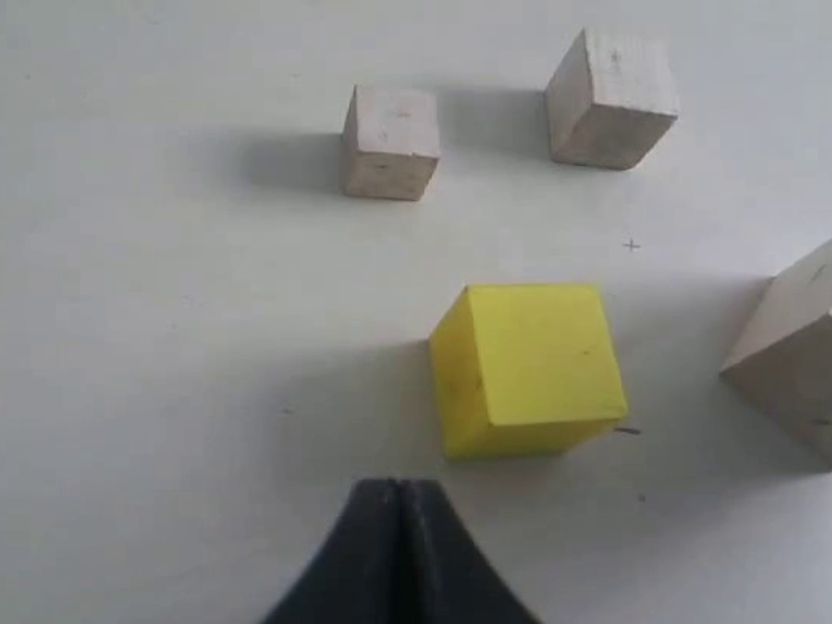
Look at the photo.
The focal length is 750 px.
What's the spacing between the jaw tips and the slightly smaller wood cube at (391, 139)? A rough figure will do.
about 266 mm

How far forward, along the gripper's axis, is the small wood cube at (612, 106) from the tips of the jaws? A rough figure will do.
about 293 mm

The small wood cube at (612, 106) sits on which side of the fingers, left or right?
right

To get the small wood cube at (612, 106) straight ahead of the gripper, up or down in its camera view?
up

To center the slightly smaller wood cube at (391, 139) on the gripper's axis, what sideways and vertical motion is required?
4 mm to the left, 33 mm up

